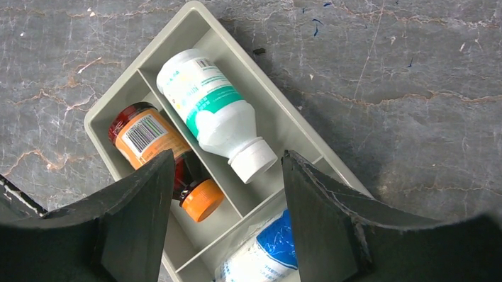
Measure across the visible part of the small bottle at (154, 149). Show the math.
Real size ≈ 10.1 cm
Edges: (120, 112), (212, 211)
Apparent size = sqrt((212 - 120)^2 + (211 - 112)^2) = 135 px
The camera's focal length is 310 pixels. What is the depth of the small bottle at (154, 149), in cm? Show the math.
Depth = focal length * real size / apparent size = 310 * 10.1 / 135 = 23.2 cm
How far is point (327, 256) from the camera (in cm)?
8.2
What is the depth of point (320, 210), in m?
0.088
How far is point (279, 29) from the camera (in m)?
0.236
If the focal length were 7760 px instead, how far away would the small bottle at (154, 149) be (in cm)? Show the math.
Depth = focal length * real size / apparent size = 7760 * 10.1 / 135 = 580.6 cm
